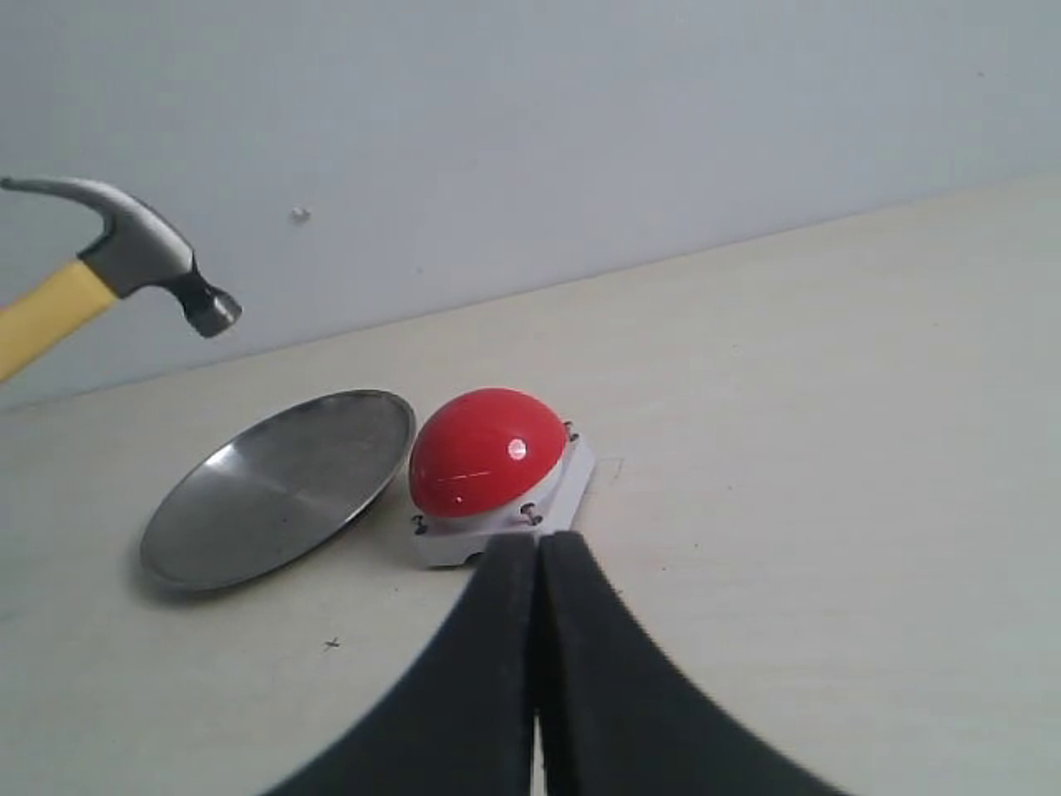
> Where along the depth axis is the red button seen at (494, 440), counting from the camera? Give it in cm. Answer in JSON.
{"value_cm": 42.7}
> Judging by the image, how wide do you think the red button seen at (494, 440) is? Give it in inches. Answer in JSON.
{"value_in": 3.5}
